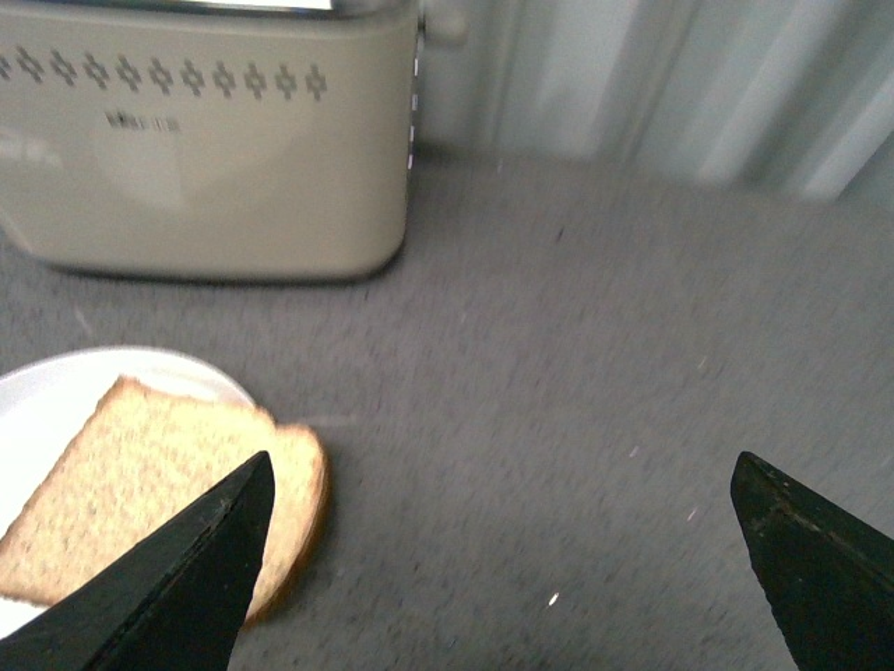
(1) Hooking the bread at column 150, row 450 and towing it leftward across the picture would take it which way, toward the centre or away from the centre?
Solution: away from the centre
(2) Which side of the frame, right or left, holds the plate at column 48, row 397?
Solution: left
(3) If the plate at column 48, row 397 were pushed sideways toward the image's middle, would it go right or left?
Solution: right
